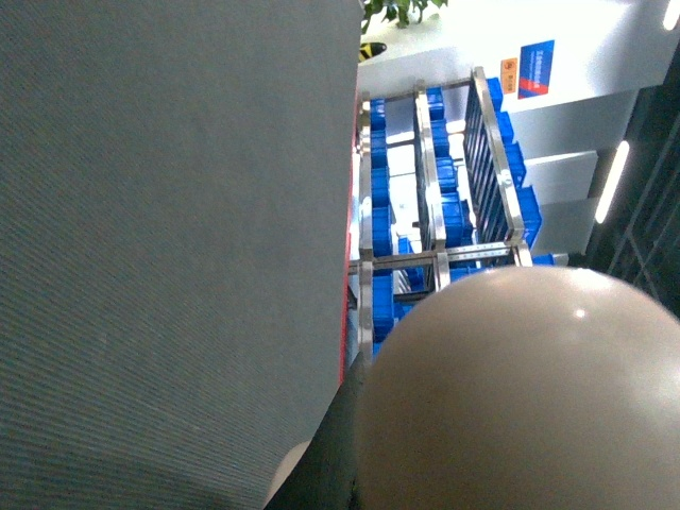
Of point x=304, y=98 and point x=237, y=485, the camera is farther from point x=304, y=98.
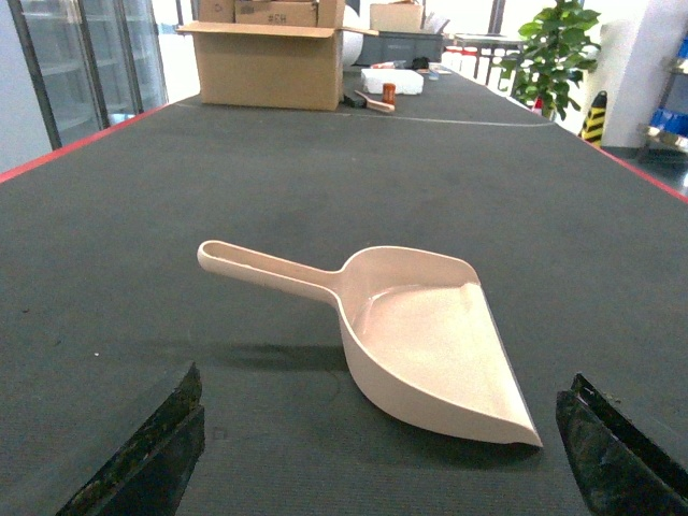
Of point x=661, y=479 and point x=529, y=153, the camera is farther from point x=529, y=153.
